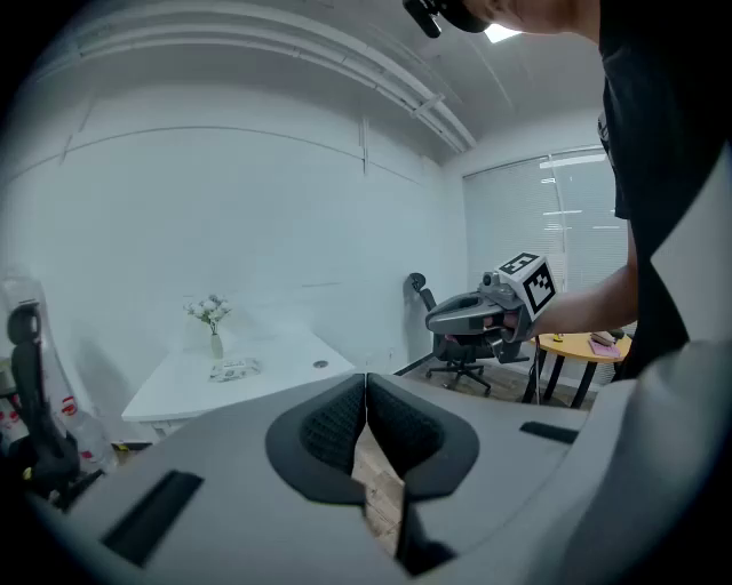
closest to cam between the spot at pixel x=502, y=215 and the spot at pixel x=271, y=154?
the spot at pixel x=271, y=154
Give the depth of the spot at pixel x=463, y=374 relative to the camera. Report lengths in inches.
69.7 inches
Which has the larger distance to the camera, the spot at pixel x=399, y=410 or the spot at pixel x=498, y=317?
the spot at pixel x=498, y=317
Distance, the spot at pixel x=498, y=317 to the spot at pixel x=399, y=410, in inches?
8.1 inches
Which is the far one, the spot at pixel x=405, y=362 or the spot at pixel x=285, y=143?
the spot at pixel x=405, y=362
Estimate the real-world distance between the spot at pixel x=502, y=215 and the spot at pixel x=405, y=362. Report lengths in inches.
91.7 inches
